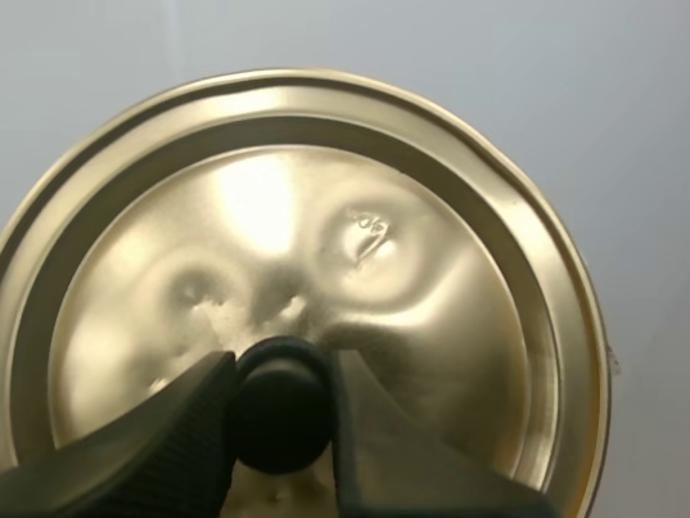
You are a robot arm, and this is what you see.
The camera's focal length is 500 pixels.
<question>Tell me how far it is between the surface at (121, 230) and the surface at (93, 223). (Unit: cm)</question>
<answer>Just about 0.8 cm.</answer>
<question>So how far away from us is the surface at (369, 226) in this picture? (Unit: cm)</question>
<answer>14.4 cm, roughly.</answer>
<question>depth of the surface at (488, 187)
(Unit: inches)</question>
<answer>Approximately 5.4 in.</answer>
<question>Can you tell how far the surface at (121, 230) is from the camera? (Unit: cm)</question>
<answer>Approximately 14.2 cm.</answer>
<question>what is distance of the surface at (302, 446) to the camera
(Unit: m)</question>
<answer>That's 0.117 m.</answer>
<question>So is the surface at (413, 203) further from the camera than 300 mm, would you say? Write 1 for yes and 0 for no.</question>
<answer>0</answer>
